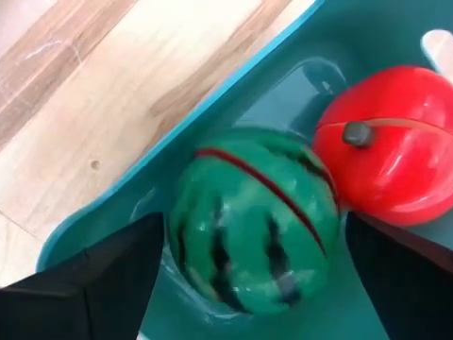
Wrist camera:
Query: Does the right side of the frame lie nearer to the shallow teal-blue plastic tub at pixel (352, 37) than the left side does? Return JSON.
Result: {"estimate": "yes"}
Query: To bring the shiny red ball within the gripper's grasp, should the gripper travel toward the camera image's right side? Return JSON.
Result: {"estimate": "yes"}
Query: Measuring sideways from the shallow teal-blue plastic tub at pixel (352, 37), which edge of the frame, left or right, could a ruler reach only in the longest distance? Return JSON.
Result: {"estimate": "left"}
